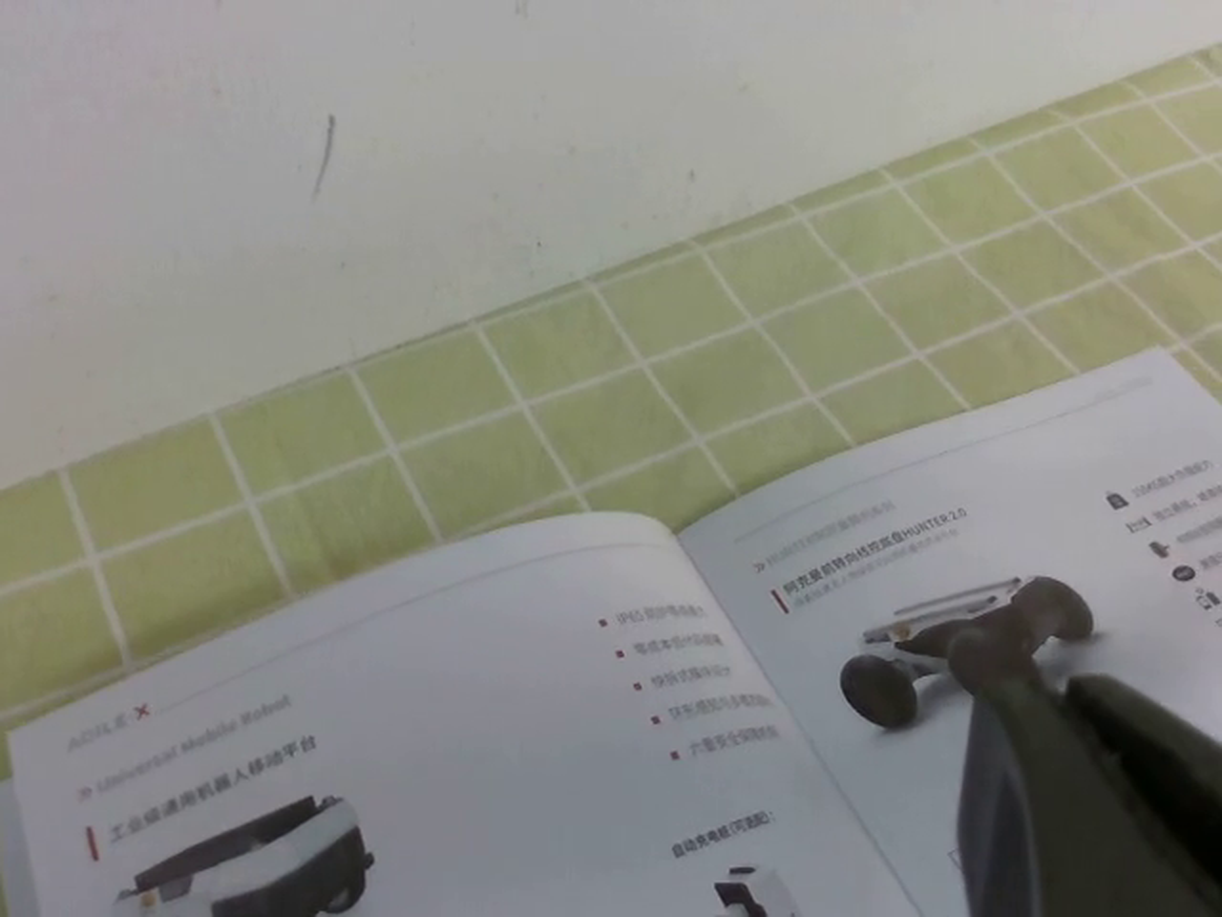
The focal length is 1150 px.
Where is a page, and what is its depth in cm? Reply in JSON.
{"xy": [520, 721], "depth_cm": 32.2}
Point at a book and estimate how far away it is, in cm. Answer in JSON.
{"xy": [600, 715], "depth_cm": 33.1}
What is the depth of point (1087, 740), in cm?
9.5
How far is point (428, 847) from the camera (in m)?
0.294
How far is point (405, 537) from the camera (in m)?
0.384
